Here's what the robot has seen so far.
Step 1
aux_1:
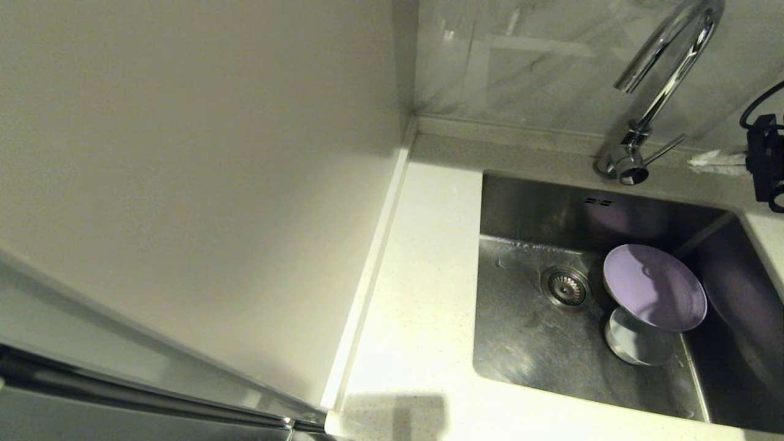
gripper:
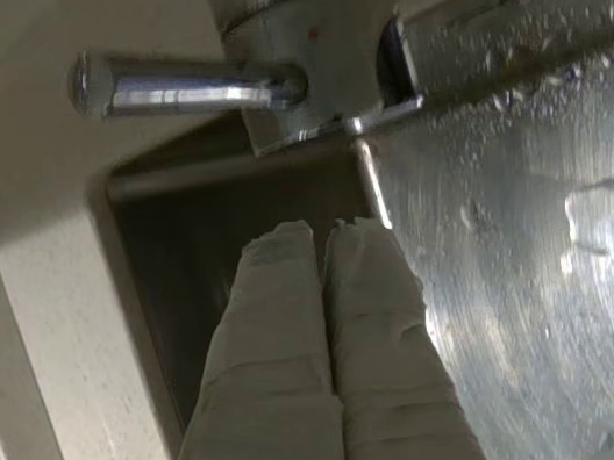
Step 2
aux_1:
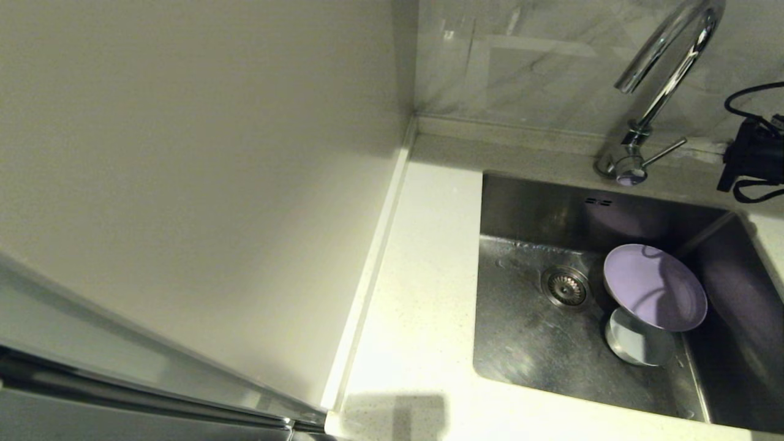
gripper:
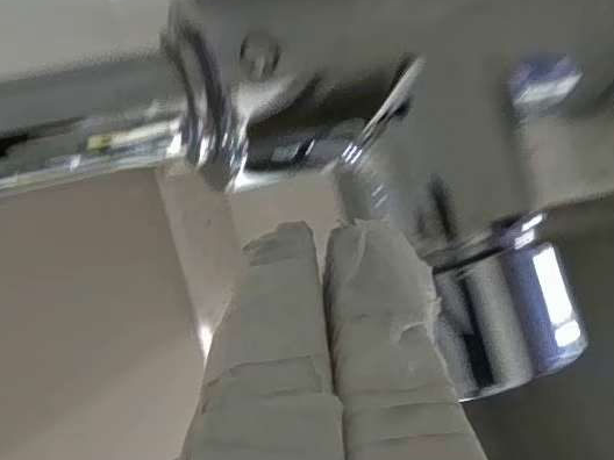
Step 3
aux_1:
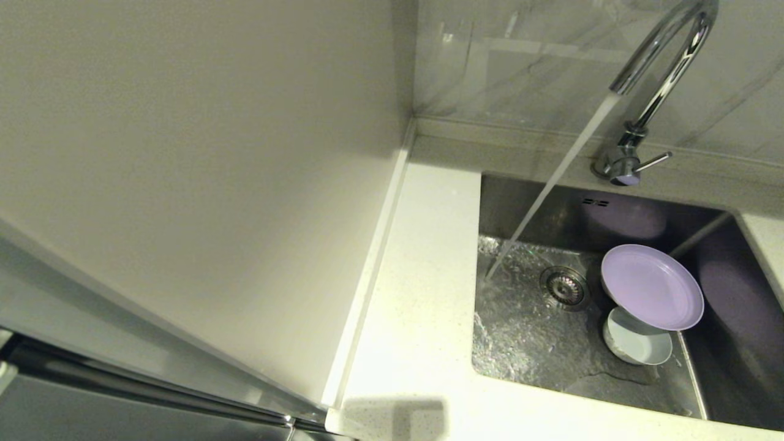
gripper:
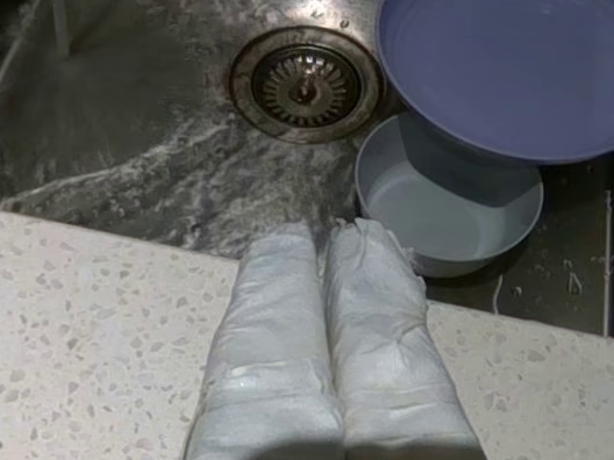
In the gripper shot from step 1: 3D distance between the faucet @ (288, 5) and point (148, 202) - 26 cm.
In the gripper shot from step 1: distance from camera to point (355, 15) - 18 cm.
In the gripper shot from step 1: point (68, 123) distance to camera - 41 cm.
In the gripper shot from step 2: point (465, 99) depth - 17 cm.
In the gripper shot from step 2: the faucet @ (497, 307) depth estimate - 17 cm.
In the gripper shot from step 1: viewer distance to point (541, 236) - 46 cm.
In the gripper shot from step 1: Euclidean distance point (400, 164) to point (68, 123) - 22 cm.
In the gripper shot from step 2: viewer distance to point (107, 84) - 15 cm.
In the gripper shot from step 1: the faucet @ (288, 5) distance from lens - 18 cm.
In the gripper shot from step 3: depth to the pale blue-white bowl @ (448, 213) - 52 cm.
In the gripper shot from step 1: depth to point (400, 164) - 51 cm.
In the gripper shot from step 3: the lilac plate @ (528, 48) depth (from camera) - 53 cm.
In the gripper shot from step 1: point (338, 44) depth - 18 cm.
